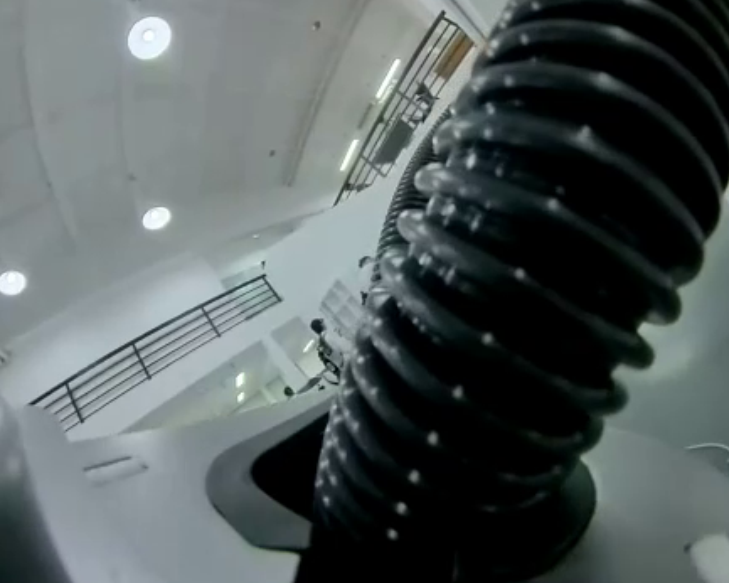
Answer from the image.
What's the depth of the point at [239, 305] in this frame? Answer: Around 18.4 feet
Work out how far the point at [266, 282] is from the camera's viewpoint. Answer: Around 20.4 feet
How distant is the point at [266, 282] from the point at [386, 155]? Answer: Around 13.4 feet
Depth ordering question: the point at [305, 144] in front of the point at [354, 240] relative to the camera? (Y/N) Answer: N
Can you tell how far the point at [315, 272] is from the camera? Answer: Around 14.9 feet
Estimate the distance between the camera and the point at [386, 155]. Answer: Around 15.8 feet
Give the depth of the point at [244, 142] relative to the camera. Answer: Around 17.6 feet
